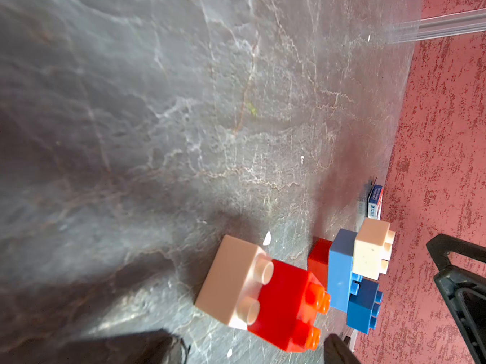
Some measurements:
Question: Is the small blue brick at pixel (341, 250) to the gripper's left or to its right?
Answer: My answer: right.

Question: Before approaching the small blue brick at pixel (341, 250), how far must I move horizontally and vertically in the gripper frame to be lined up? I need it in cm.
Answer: Move 7.4cm to the right and 2.9cm down.

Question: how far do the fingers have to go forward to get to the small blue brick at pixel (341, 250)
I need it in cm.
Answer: 10.2cm.

